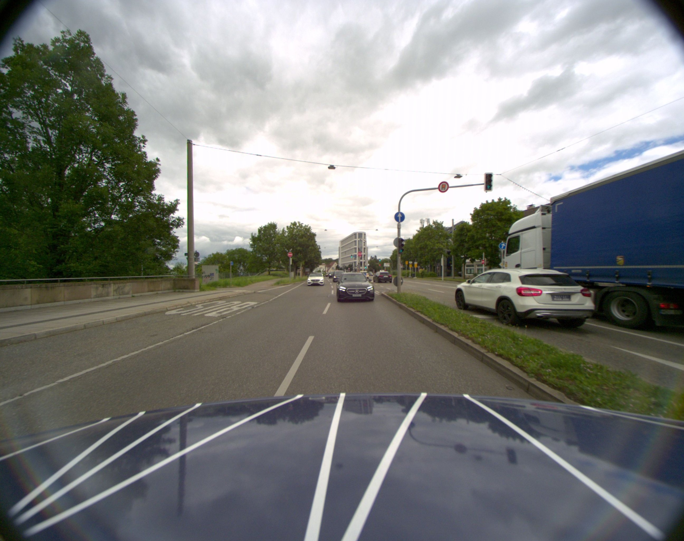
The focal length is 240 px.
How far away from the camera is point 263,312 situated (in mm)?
10123

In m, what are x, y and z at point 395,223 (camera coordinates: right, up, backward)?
(2.79, 2.62, -12.83)

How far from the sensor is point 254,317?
912 cm

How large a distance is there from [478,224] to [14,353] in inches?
1501

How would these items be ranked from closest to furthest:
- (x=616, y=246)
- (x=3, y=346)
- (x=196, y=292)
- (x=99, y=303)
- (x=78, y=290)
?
(x=3, y=346), (x=616, y=246), (x=78, y=290), (x=99, y=303), (x=196, y=292)

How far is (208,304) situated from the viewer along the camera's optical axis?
12064 mm

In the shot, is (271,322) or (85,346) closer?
(85,346)

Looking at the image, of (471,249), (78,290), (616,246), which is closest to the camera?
(616,246)

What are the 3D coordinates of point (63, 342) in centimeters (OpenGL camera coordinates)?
(-692, -170, -594)

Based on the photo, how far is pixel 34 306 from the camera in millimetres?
8794

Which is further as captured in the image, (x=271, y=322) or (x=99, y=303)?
(x=99, y=303)

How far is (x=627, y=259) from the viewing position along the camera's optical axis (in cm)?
605

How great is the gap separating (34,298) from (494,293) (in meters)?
15.8

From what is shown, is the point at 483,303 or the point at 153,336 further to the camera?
the point at 483,303

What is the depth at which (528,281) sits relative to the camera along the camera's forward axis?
5.86m

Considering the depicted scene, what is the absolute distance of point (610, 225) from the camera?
6433 millimetres

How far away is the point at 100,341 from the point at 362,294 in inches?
390

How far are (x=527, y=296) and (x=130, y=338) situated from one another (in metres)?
9.96

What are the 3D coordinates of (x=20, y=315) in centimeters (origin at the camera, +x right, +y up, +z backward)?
(-1103, -146, -821)

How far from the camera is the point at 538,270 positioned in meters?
8.94

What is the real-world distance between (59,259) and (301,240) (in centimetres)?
2390

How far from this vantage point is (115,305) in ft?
35.0

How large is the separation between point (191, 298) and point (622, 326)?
16.2 meters
